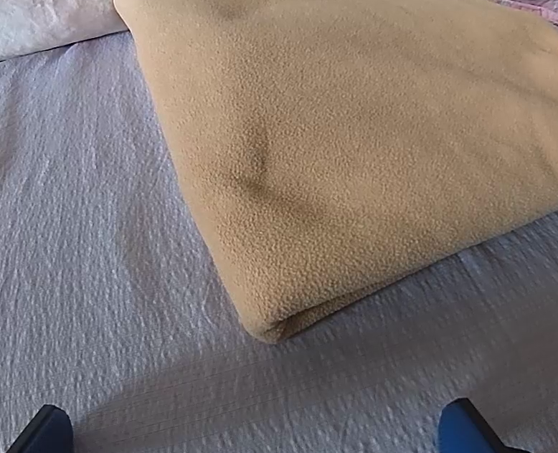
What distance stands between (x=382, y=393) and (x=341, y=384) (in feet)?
0.038

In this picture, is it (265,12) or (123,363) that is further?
(265,12)

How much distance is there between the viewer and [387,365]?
0.113 meters

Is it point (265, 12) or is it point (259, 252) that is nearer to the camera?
point (259, 252)

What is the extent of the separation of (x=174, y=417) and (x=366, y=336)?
56mm

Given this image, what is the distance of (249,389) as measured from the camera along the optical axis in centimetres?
10.7

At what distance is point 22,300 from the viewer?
0.389 feet

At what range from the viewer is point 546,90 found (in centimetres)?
15.1

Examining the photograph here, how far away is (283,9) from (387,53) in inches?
1.59

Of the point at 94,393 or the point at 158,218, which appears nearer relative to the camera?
the point at 94,393

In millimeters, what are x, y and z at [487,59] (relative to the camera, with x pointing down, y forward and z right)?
(-68, 152, 82)

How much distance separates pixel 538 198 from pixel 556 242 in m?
0.036

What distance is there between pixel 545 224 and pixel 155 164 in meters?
0.158

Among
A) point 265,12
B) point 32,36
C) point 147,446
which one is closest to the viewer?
point 147,446

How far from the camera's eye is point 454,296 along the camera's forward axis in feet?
0.428

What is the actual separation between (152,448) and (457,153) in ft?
0.383

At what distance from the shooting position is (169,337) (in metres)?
0.115

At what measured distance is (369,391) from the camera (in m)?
0.108

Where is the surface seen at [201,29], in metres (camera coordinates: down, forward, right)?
(-0.067, 0.138, -0.025)

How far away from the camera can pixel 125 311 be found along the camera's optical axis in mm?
120

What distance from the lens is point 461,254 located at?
0.143 meters

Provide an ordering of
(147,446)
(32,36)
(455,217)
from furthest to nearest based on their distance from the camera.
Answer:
(32,36), (455,217), (147,446)

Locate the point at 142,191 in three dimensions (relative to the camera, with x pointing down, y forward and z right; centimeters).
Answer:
(-1.3, 15.4, -4.9)
